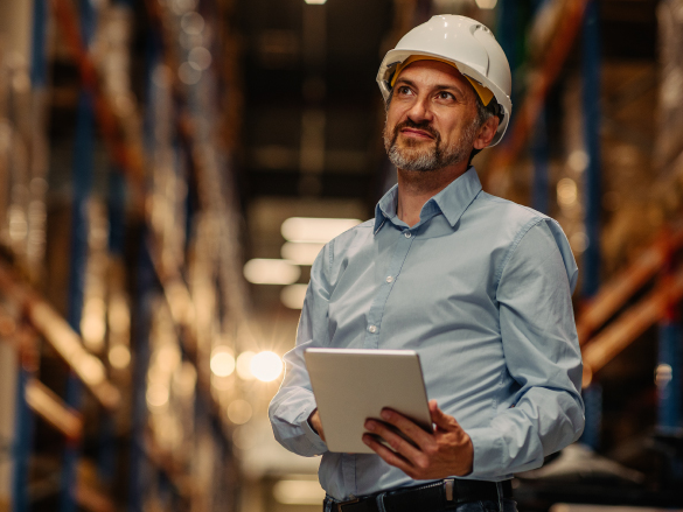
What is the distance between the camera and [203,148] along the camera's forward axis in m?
14.8

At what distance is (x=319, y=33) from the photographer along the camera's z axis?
17.7m

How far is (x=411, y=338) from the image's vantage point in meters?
2.04

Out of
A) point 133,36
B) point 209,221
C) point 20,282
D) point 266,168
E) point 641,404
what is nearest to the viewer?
point 20,282

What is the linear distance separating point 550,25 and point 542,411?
6.58 metres

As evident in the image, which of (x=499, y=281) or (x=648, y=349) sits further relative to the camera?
(x=648, y=349)

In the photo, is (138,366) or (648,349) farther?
(138,366)

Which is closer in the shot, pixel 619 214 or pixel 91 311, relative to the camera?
pixel 619 214

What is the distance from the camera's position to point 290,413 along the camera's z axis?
2.07m

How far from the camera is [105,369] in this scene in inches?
366

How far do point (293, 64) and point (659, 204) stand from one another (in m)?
13.5

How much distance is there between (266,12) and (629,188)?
11.4 metres

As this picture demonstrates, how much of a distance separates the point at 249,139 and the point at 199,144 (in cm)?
647

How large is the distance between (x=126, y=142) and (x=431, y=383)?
732cm

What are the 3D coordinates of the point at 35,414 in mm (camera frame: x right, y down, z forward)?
(-2246, 1166, 7811)

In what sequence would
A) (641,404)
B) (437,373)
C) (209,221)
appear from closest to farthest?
(437,373), (641,404), (209,221)

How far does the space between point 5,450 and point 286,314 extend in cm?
2028

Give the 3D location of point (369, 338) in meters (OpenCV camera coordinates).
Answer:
(0.06, 0.16, 2.08)

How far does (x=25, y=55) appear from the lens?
20.4ft

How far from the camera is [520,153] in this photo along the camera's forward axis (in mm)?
9653

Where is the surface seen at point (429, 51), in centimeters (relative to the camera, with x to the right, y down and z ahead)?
(18, -42, 219)

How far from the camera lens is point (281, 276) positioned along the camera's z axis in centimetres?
2518

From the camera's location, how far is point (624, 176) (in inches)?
281
